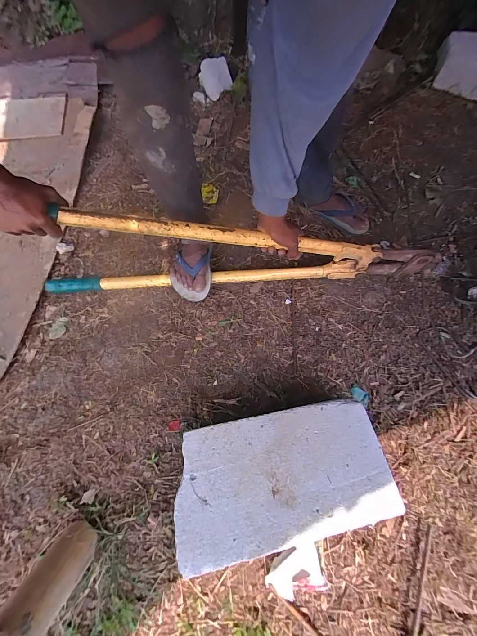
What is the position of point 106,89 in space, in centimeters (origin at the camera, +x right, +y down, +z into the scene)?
(-50.8, -88.1, 103.5)

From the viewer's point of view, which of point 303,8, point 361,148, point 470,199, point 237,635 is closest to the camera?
point 303,8

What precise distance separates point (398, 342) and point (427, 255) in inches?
8.76

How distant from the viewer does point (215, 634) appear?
43.1cm

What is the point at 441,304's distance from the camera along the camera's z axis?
0.711 m

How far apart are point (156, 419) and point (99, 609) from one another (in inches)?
11.47

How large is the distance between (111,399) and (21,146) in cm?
95.8

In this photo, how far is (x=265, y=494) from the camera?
436 mm

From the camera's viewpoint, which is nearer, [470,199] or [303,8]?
[303,8]

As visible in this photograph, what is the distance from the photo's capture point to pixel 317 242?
59.6 cm

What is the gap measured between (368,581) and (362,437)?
0.789ft

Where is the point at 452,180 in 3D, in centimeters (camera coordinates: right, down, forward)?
(71.4, -45.9, 89.7)

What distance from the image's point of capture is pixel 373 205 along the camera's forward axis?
872mm

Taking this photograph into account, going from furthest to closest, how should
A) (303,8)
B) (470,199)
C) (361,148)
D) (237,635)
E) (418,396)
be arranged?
(361,148)
(470,199)
(418,396)
(237,635)
(303,8)

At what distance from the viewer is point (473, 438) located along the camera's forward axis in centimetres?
55.9

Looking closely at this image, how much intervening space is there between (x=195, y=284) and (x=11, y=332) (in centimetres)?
46.3

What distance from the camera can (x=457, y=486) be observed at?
52.7 cm

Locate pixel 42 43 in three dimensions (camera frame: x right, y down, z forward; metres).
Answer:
(-0.766, -1.071, 1.049)

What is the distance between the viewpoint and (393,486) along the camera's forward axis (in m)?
0.446

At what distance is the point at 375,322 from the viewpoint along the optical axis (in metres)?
0.697

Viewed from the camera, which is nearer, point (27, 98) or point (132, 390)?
point (132, 390)

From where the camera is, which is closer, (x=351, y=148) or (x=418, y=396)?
(x=418, y=396)

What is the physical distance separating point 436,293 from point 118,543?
912 millimetres
